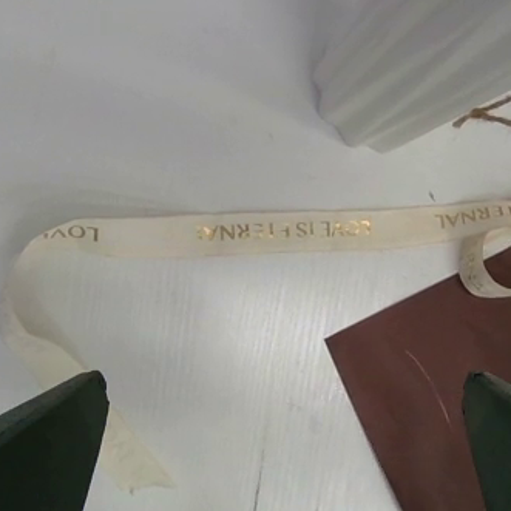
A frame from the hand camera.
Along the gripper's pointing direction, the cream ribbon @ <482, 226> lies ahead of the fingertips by 0.22 meters.
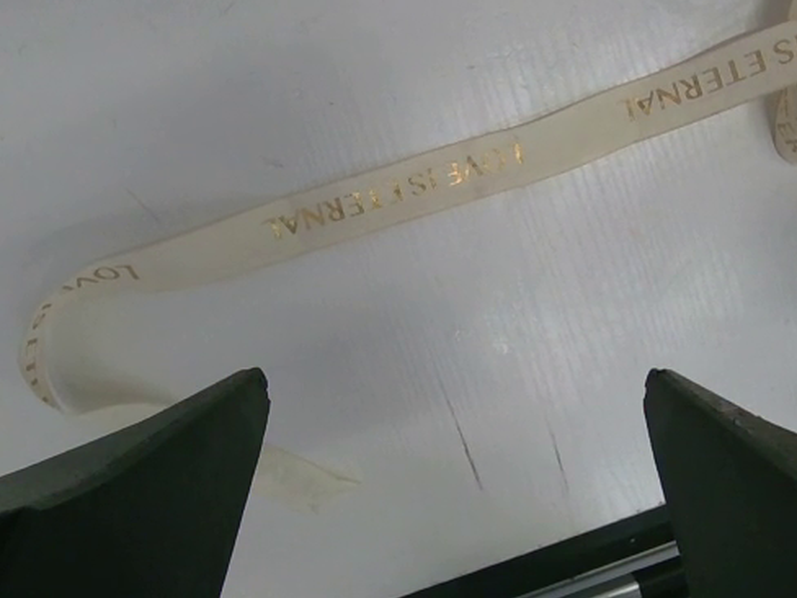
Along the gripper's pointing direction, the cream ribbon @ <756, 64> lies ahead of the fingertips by 0.17 meters.
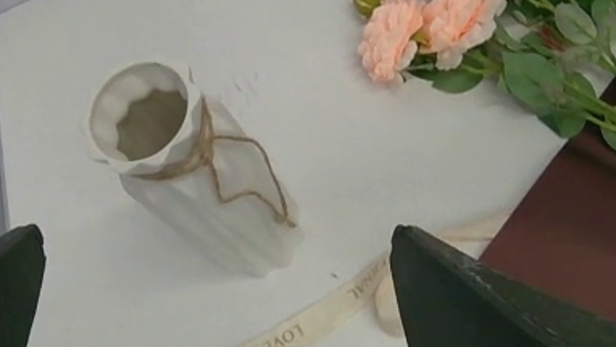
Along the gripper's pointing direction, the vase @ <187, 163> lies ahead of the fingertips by 0.14 meters.
